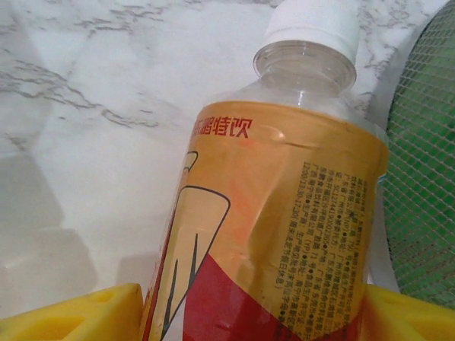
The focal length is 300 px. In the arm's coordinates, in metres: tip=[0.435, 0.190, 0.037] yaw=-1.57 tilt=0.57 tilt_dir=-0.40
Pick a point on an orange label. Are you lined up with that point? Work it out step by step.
Orange label: at (262, 262)
Where the gripper would land: (245, 300)
Gap right in the picture ≈ -0.004 m
Gap up in the picture ≈ 0.016 m
Picture right, in the arm's axes = (cos(yaw), sin(yaw)) = (cos(-1.57), sin(-1.57)) = (0.001, -1.000)
Picture up, in the arm's axes = (-sin(yaw), cos(yaw)) = (1.000, 0.001)
Move = gap right × picture right + gap up × picture up = -0.004 × (0.001, -1.000) + 0.016 × (1.000, 0.001) = (0.016, 0.004) m
Goal = tip + move = (0.435, 0.190) + (0.016, 0.004) = (0.451, 0.194) m
Distance to move = √(0.016² + 0.004²) = 0.016 m
Lined up (within 0.02 m)? 0.016 < 0.02, so yes
